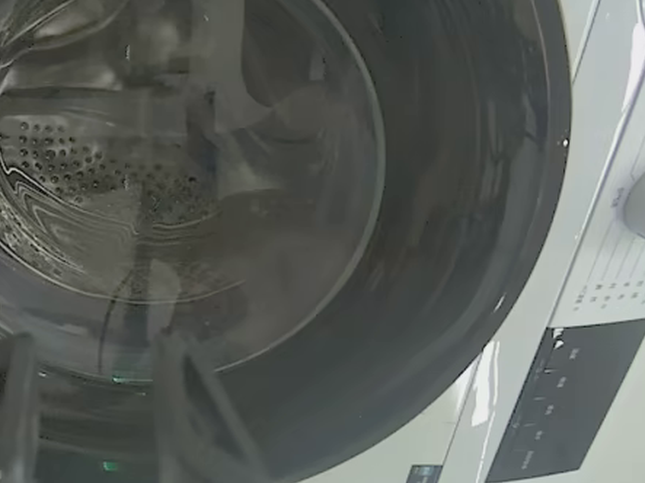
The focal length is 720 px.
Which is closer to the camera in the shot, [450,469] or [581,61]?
[581,61]

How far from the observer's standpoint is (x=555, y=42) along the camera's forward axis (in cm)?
42.7

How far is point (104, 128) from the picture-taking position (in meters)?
0.473

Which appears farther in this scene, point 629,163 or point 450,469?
point 450,469

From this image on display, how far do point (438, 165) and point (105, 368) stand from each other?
279 mm

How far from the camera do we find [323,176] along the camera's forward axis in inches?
19.12

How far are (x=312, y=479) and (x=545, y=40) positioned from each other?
0.362 metres

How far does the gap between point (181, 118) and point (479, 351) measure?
0.248 meters

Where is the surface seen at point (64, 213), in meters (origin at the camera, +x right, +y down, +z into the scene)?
(-0.185, -0.022, 0.499)

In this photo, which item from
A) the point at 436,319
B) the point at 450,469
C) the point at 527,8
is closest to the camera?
the point at 527,8

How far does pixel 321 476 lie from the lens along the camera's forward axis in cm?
59.1

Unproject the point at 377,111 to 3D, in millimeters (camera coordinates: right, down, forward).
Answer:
(30, -78, 464)

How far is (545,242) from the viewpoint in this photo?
474 millimetres

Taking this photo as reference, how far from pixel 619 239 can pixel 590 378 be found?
0.124 meters

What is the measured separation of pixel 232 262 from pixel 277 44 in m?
0.152

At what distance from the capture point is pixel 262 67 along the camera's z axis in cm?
45.9

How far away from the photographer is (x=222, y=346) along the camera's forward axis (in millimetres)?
519

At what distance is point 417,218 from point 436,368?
0.103 m

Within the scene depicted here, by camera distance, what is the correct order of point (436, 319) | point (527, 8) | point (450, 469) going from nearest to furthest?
point (527, 8) < point (436, 319) < point (450, 469)

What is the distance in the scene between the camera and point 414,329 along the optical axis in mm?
495

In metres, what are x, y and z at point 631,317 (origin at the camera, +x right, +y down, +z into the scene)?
(0.215, 0.057, 0.583)

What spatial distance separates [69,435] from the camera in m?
0.500
